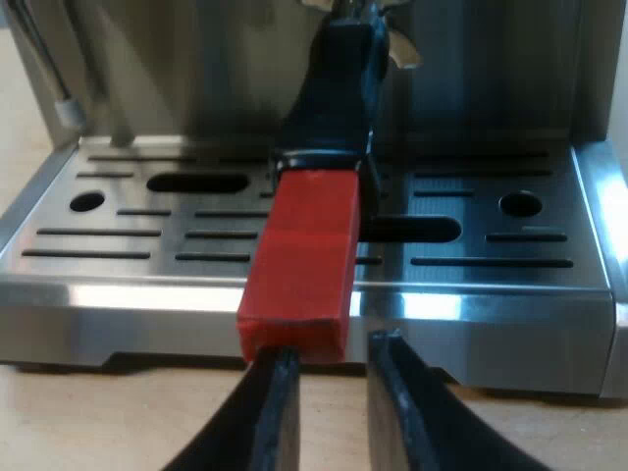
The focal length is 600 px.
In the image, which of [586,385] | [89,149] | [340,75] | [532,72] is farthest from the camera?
[89,149]

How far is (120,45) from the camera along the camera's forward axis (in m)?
0.321

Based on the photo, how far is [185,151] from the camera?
1.140 feet

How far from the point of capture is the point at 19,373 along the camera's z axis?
31.3cm

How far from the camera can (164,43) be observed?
0.317 meters

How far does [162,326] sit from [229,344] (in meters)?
0.031

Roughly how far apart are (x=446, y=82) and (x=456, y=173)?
0.047 meters

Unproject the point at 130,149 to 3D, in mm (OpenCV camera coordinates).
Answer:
(-114, -57, 355)

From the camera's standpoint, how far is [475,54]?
0.983 feet

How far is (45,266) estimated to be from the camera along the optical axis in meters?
0.287

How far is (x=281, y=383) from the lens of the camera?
96 mm

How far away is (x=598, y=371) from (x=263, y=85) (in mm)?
215

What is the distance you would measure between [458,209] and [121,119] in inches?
7.94

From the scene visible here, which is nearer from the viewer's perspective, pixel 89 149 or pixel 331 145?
pixel 331 145

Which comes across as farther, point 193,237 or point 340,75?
point 193,237

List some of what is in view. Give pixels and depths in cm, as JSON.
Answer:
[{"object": "thin steam wand", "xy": [44, 59], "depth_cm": 31.4}, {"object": "espresso machine", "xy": [491, 88], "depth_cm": 31.0}]

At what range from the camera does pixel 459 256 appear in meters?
0.263

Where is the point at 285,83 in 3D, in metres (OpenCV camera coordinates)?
(-0.020, -0.087, 0.323)
